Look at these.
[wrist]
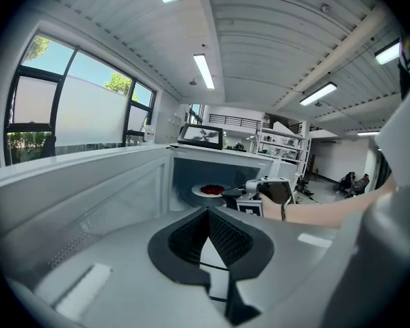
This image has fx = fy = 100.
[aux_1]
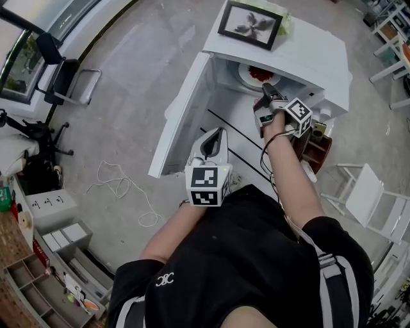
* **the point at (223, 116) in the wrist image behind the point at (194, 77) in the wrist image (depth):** 2.56 m
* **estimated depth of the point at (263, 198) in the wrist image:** 0.20 m
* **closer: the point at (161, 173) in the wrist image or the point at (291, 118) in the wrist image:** the point at (161, 173) in the wrist image
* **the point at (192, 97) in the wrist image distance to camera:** 3.77 m
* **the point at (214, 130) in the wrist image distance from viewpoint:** 0.38 m
